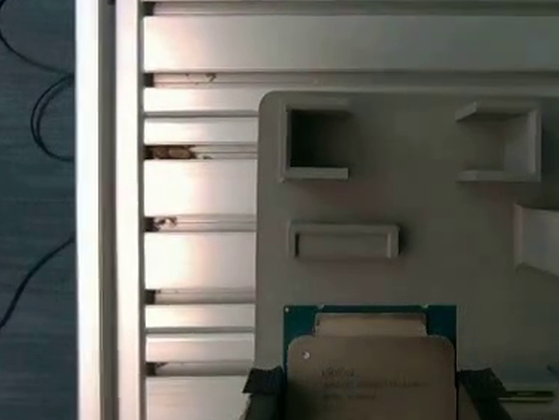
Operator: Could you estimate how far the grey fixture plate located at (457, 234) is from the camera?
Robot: Close to 12.4 inches.
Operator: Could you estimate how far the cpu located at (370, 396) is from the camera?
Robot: Close to 5.7 inches.
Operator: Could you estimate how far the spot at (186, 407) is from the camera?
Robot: Close to 13.3 inches.
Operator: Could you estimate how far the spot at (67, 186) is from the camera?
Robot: Close to 46.5 inches.
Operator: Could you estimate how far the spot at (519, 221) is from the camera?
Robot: Close to 12.2 inches.
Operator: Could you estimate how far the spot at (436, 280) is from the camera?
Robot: Close to 12.5 inches.
